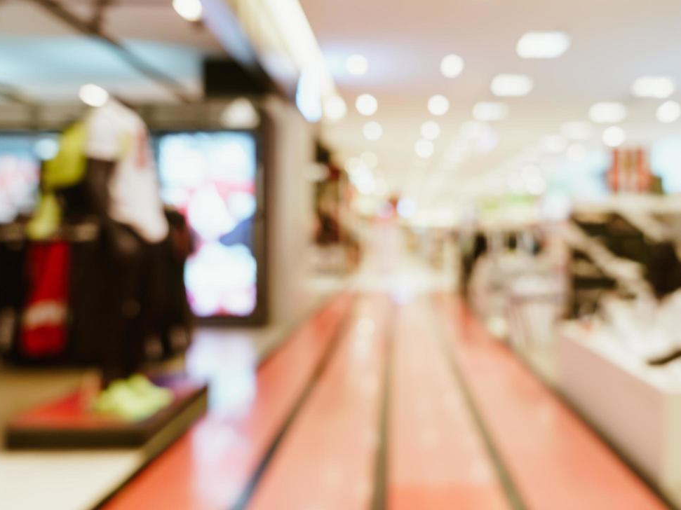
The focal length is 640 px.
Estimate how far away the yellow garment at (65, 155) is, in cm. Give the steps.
Endpoints: (71, 124), (65, 188)
Real size ~ 35.2 cm
Size in the image = sqrt((71 - 65)**2 + (188 - 124)**2) = 64 px
Depth = focal length * real size / size in the image = 640 * 35.2 / 64 = 352.0 cm
